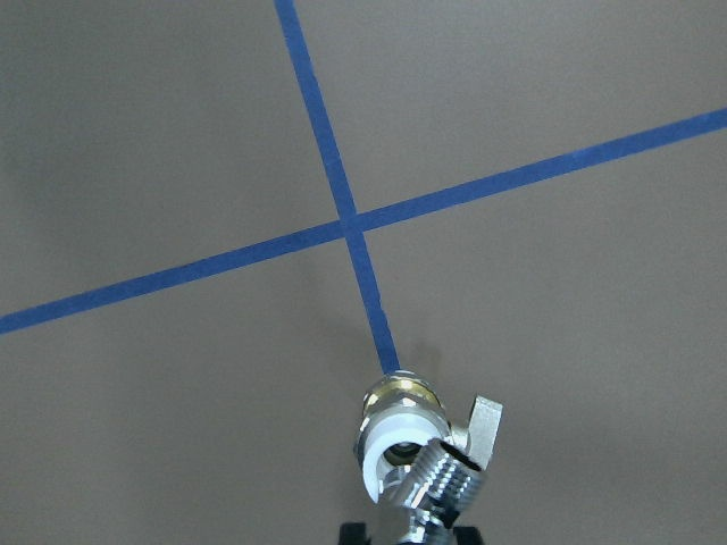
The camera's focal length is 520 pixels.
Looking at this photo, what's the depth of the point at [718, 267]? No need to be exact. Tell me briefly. The scene depth at the point at [718, 267] is 11 inches.
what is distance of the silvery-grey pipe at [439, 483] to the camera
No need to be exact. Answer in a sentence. The picture puts the silvery-grey pipe at [439, 483] at a depth of 5 inches.
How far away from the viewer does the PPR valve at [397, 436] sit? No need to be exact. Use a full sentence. The distance between the camera and the PPR valve at [397, 436] comes out to 8 inches.
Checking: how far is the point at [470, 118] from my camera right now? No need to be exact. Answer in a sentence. Looking through the camera, the point at [470, 118] is about 11 inches away.
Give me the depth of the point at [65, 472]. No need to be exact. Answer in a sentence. The estimated depth of the point at [65, 472] from the camera is 12 inches.
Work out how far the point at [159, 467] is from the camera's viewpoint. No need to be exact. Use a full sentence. The distance between the camera and the point at [159, 467] comes out to 12 inches.
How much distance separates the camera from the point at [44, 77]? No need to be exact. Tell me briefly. The scene depth at the point at [44, 77] is 12 inches.
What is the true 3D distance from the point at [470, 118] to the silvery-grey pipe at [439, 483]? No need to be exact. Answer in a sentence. The real-world distance between the point at [470, 118] and the silvery-grey pipe at [439, 483] is approximately 8 inches.
